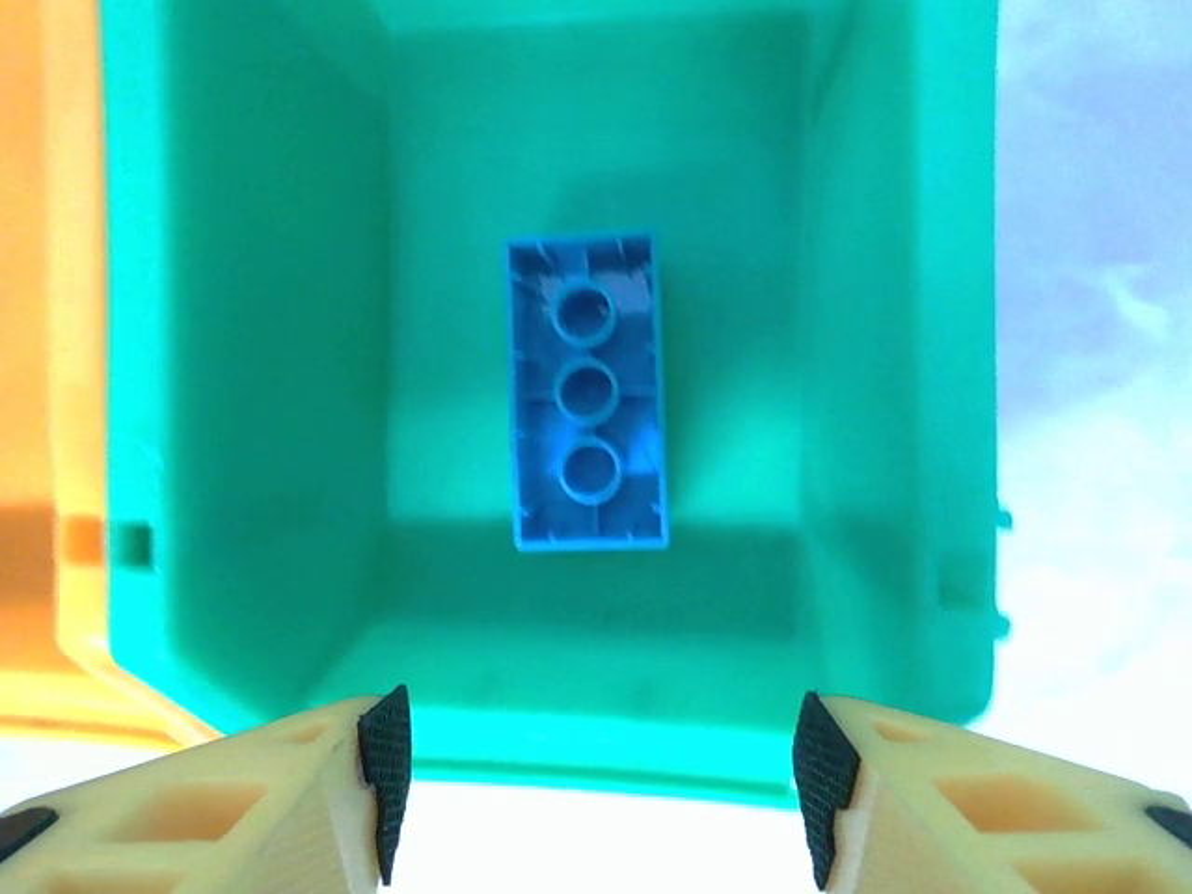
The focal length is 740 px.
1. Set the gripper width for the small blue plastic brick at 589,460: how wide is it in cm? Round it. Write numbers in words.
Three centimetres.
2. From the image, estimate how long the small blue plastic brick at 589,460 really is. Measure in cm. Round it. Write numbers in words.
Six centimetres.
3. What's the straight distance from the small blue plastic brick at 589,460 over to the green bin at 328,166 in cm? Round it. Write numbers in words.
Eight centimetres.
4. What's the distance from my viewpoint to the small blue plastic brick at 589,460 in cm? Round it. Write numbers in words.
Fifteen centimetres.
